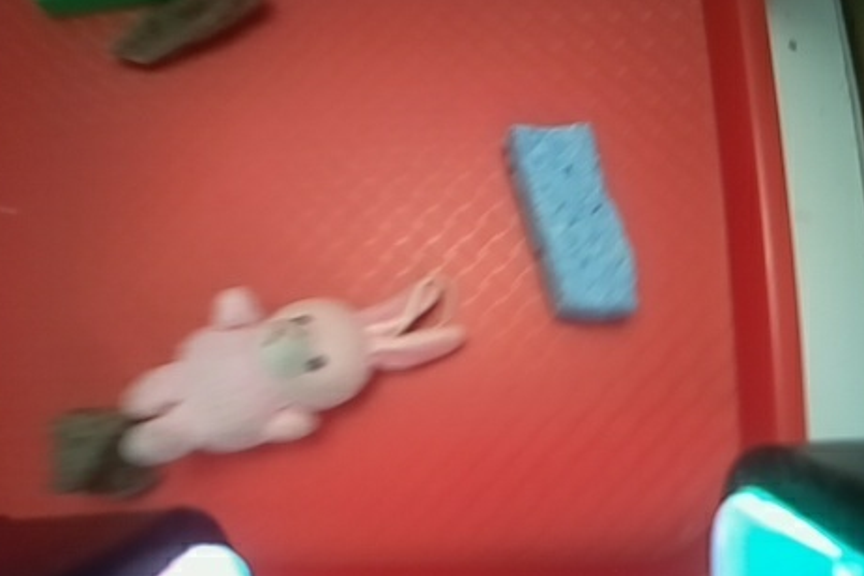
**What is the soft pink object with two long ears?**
It is a plush bunny.

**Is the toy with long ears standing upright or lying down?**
The toy is lying down.

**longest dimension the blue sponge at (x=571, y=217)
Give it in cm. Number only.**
6.5

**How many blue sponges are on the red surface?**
There is one blue sponge.

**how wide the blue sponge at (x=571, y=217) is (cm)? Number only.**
2.9

